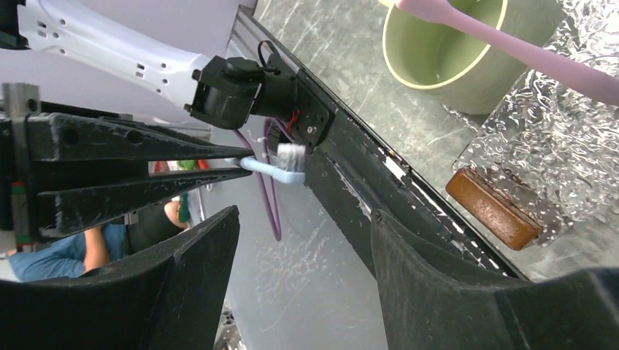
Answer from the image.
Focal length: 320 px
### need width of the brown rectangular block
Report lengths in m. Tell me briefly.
The brown rectangular block: about 0.020 meters.

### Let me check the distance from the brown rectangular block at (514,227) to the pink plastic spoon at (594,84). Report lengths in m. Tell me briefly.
Close to 0.086 meters.

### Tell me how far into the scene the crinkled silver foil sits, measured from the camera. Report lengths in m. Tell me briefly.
0.180 meters.

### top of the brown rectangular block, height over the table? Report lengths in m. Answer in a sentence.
Its top is 0.079 meters up.

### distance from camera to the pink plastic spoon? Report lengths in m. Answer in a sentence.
The depth is 0.162 meters.

